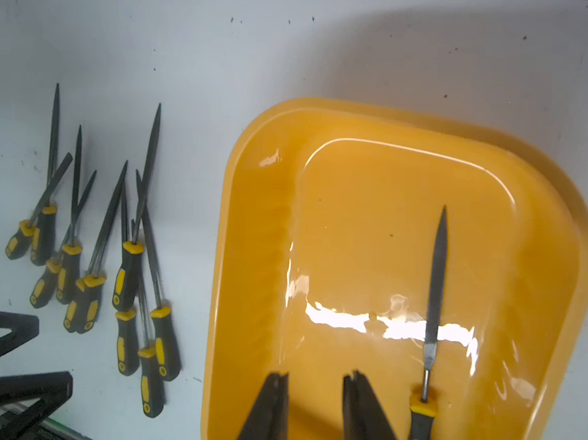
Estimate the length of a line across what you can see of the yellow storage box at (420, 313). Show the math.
True size ≈ 17.6 cm
Edges: (212, 292), (578, 329)
Size in the image = √((578 - 212)² + (329 - 292)²) = 368 px
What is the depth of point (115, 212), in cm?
31.7
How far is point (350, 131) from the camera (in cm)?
21.4
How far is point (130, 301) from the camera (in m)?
0.313
